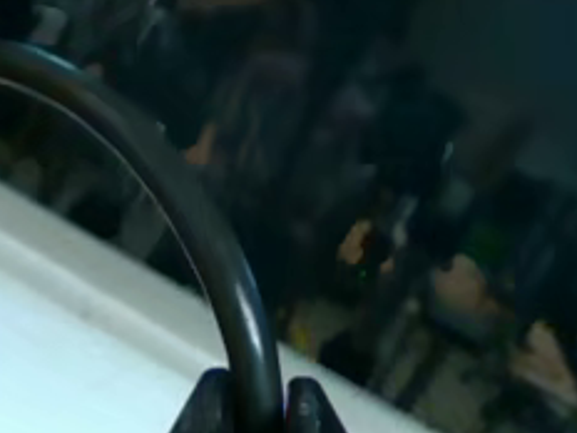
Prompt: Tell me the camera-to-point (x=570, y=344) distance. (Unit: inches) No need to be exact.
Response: 22 in

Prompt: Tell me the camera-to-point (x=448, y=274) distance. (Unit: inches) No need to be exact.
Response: 22 in

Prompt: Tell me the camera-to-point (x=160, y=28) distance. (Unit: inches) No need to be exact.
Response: 23 in

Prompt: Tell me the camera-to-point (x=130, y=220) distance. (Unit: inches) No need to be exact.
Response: 22 in

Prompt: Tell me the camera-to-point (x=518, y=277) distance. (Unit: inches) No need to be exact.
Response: 22 in

